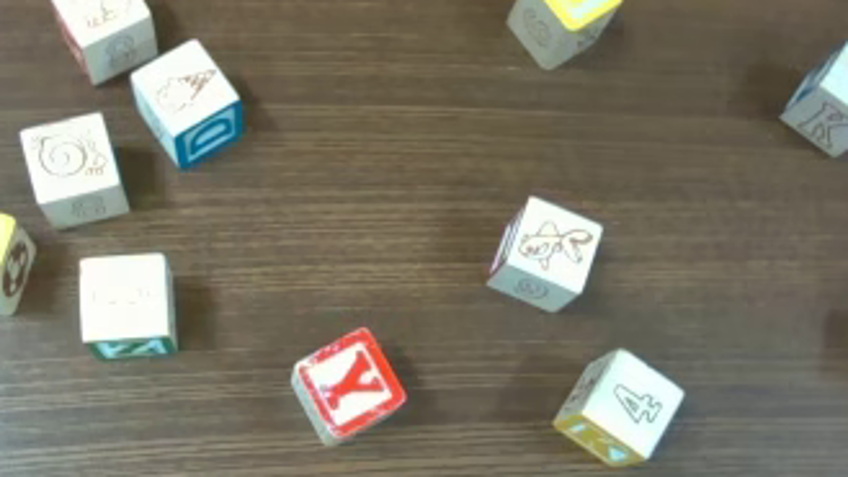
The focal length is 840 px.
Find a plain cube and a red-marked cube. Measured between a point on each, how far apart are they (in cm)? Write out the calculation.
Plain cube: at (550, 241), depth ≈ 31.1 cm
Red-marked cube: at (344, 380), depth ≈ 29.1 cm
Gap in the image plane ≈ 9.2 cm
Depth gap = 31.1 − 29.1 = 2.0 cm
Straight-line distance = √(gap in the image plane² + depth gap²) = √(9.2² + 2.0²) = 9.4 cm
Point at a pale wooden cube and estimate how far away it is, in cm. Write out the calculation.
Location: (104, 11)
Opposite edges: (66, 38), (142, 0)
Size in pixels = √((142 − 66)² + (38 − 0)²) = 85 px
Actual size ≈ 3.2 cm
Distance from the camera = focal length × actual size ÷ size in pixels = 840 × 3.2 ÷ 85 = 31.6 cm
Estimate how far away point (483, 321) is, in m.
0.33
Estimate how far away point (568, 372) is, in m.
0.33
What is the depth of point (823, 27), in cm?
38.1
